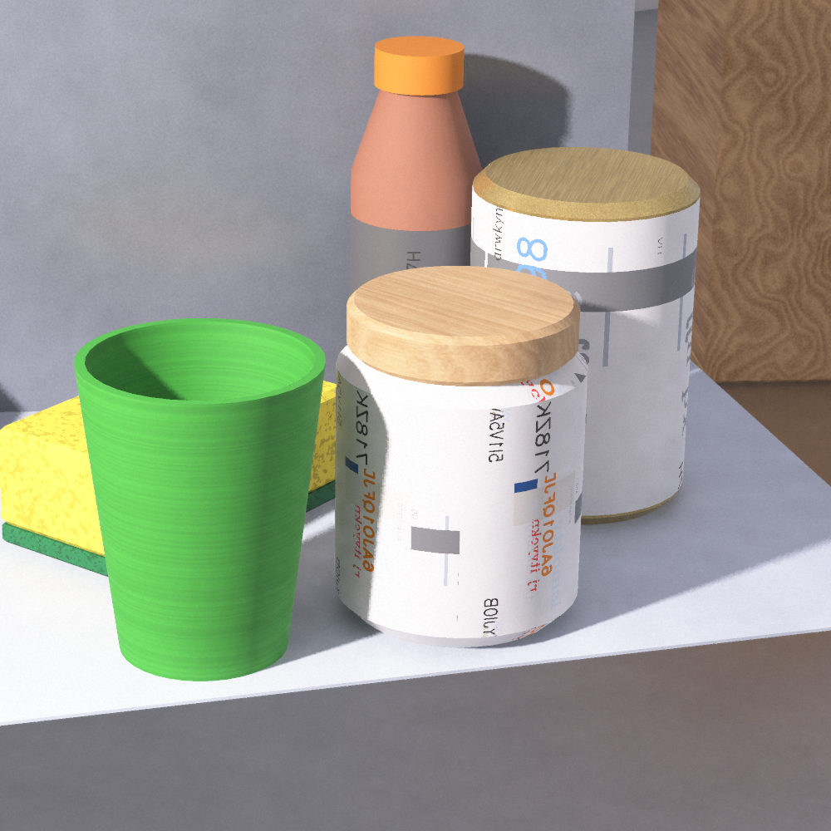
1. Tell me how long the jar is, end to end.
11.5 cm
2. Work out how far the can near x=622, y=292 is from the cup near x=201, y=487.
17.4 cm
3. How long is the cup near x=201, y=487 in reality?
10.7 cm
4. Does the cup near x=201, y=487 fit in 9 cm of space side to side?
Yes
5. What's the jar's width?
7.3 cm
